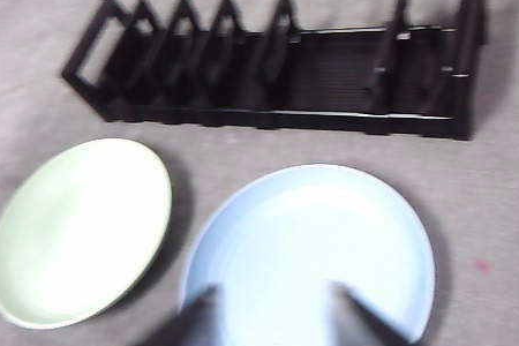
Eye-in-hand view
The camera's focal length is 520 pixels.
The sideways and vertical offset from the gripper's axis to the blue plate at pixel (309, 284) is 2 centimetres to the right and 14 centimetres down.
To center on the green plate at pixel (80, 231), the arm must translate left.
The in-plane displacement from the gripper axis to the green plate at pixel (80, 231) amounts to 20 centimetres to the left and 15 centimetres down.
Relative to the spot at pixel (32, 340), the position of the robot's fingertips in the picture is higher.
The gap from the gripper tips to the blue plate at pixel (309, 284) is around 29 centimetres.
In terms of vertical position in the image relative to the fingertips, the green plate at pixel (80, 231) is further up.
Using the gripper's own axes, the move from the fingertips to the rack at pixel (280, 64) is 0 centimetres to the left, 1 centimetre up and 42 centimetres forward.
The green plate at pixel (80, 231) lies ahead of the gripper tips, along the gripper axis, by 36 centimetres.
